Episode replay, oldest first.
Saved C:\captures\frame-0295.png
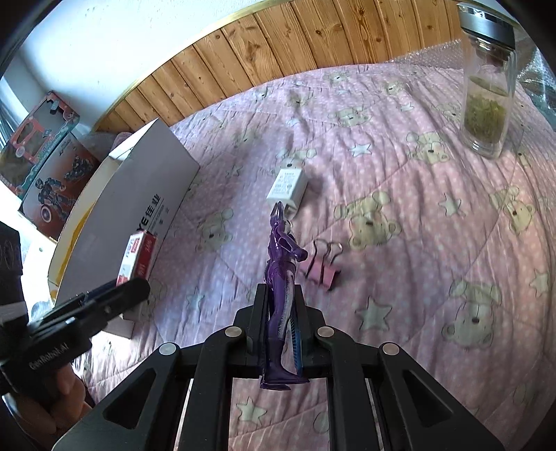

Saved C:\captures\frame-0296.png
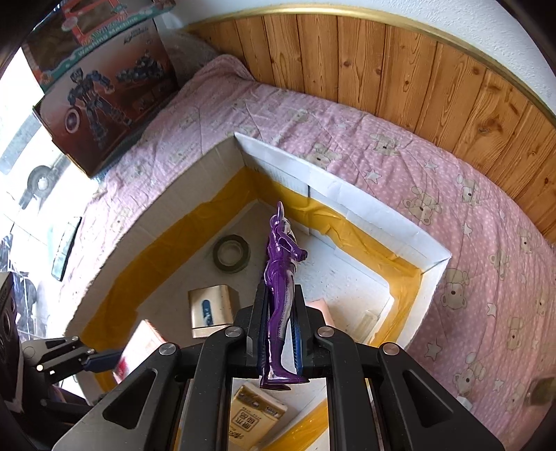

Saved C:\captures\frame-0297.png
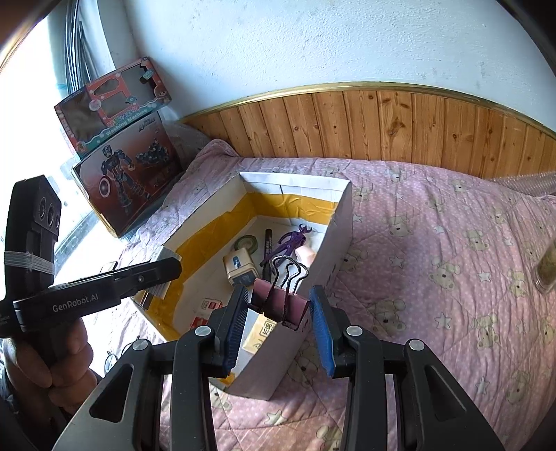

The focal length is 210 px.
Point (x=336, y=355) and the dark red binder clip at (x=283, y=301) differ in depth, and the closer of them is point (x=336, y=355).
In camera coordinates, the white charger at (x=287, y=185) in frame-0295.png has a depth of 21.3 cm.
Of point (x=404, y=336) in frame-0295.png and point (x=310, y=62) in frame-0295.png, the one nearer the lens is point (x=404, y=336) in frame-0295.png.
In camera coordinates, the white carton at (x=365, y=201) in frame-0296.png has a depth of 14.3 cm.
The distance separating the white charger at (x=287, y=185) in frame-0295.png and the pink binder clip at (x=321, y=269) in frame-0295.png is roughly 9.2 cm.
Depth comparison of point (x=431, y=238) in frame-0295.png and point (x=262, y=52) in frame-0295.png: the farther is point (x=262, y=52) in frame-0295.png.
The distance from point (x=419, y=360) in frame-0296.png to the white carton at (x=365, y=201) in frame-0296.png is 20.2 cm.
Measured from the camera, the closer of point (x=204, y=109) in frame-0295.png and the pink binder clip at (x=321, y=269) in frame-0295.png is the pink binder clip at (x=321, y=269) in frame-0295.png.
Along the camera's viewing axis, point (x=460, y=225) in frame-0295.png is 13.8 cm out.
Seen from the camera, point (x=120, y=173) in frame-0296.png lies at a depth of 40.0 cm.
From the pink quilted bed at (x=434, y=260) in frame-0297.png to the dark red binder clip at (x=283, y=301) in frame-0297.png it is 30.9 cm.
